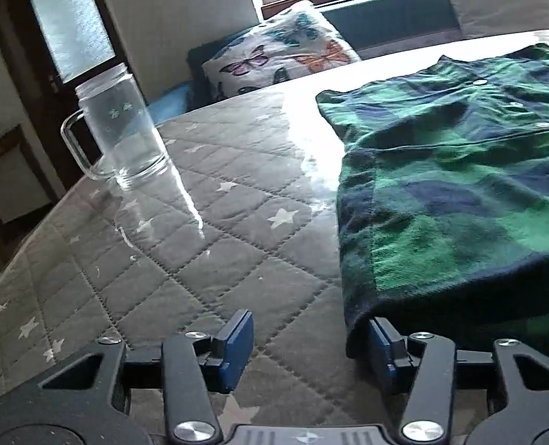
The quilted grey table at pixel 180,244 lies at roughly 31.1 centimeters from the camera.
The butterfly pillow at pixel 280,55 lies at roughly 162.3 centimeters from the camera.
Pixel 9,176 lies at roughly 246.4 centimeters from the camera.
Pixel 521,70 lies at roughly 39.8 centimeters from the camera.
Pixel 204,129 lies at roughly 58.1 centimeters from the camera.
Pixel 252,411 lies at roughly 16.7 centimeters from the camera.
